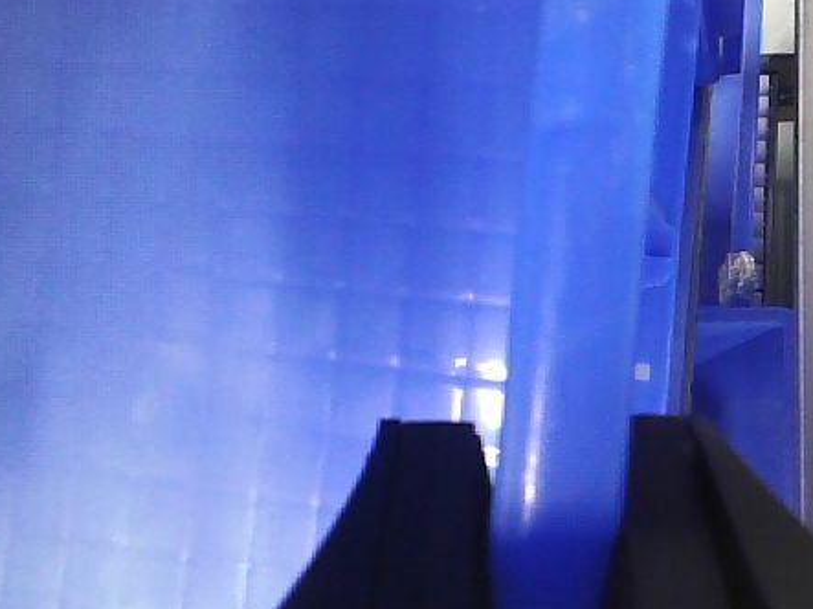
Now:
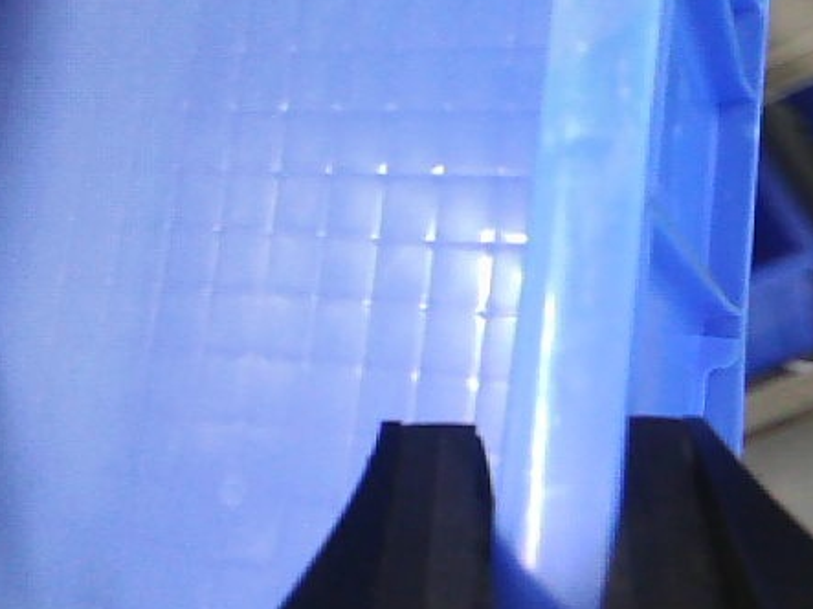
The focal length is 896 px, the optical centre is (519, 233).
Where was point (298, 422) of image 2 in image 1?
[240, 328]
